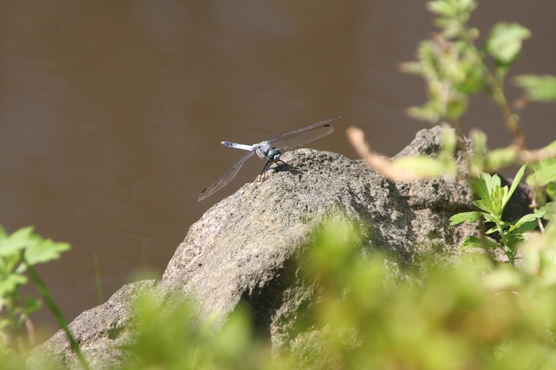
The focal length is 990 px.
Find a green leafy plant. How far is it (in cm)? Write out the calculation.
Position in the image: (494, 215)
Edge pixels: (483, 173), (514, 263)
Size in pixels = sqrt((514 - 483)^2 + (263 - 173)^2) = 95 px
True size: about 5.2 cm
Depth = focal length * true size / size in pixels = 990 * 5.2 / 95 = 54.2 cm
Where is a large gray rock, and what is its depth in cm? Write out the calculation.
Position in the image: (276, 244)
Edge pixels: (37, 349), (463, 181)
Size in pixels = sqrt((463 - 37)^2 + (349 - 181)^2) = 458 px
True size: about 27.2 cm
Depth = focal length * true size / size in pixels = 990 * 27.2 / 458 = 58.8 cm
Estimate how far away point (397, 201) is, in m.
0.631
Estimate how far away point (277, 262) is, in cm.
53.3
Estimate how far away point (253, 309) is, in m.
0.532
